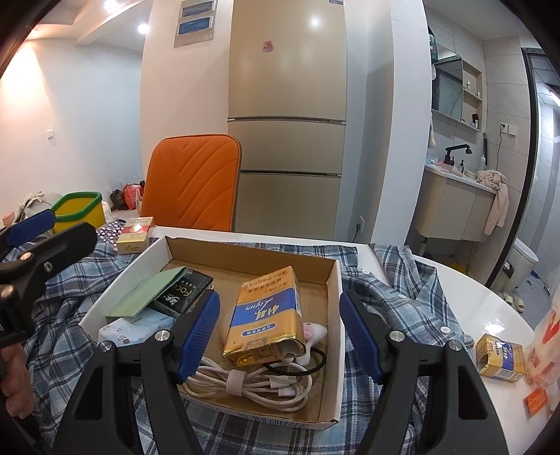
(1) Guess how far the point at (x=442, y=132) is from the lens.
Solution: 1128 mm
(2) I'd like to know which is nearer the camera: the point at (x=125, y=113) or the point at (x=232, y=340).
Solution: the point at (x=232, y=340)
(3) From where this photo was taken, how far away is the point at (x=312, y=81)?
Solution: 722 mm
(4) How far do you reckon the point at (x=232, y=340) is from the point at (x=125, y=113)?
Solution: 3385 mm
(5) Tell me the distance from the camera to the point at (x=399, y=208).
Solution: 1035 mm
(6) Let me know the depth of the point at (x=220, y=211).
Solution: 400 mm
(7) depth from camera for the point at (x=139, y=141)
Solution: 2479 mm
